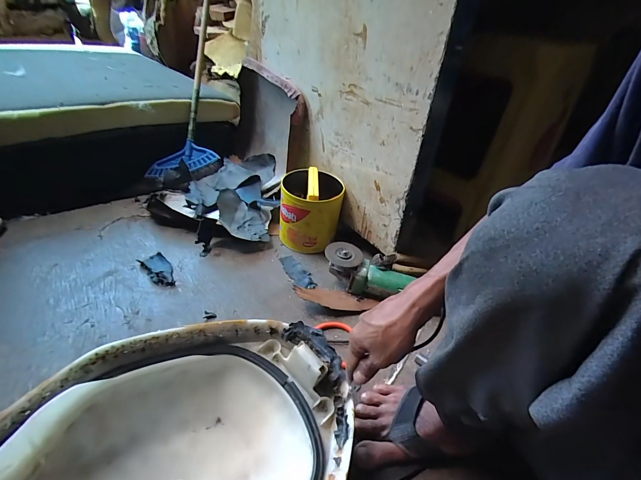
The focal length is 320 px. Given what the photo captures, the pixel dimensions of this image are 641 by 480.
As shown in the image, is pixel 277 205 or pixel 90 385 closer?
pixel 90 385

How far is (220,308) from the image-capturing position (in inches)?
24.98

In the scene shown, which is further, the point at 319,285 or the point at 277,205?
the point at 277,205

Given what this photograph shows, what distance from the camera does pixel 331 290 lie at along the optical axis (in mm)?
693

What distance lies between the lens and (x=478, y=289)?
0.710 feet

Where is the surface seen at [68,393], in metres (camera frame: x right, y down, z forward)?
(-0.255, 0.155, 0.323)

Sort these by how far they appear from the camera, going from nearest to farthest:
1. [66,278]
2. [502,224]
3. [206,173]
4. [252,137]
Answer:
[502,224] < [66,278] < [206,173] < [252,137]

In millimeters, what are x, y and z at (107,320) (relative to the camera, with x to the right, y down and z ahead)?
(-396, 150, 593)

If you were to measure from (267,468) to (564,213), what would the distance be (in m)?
0.415

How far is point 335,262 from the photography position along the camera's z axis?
66.2 centimetres

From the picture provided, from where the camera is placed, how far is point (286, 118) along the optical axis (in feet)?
2.720

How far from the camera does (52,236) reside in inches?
28.04

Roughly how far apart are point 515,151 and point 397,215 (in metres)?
0.403

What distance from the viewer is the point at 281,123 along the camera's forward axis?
860mm

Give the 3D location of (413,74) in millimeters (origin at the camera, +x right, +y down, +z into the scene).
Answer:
(153, -273, 526)

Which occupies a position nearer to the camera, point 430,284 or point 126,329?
point 430,284

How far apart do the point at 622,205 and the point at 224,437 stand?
1.544 feet

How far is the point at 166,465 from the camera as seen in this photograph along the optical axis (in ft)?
1.262

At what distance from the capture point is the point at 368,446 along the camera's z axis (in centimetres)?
44.5

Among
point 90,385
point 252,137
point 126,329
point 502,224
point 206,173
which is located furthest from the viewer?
point 252,137

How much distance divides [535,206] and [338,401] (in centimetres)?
34.1

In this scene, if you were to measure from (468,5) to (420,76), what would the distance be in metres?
0.107

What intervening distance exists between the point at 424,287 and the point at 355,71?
46.4cm
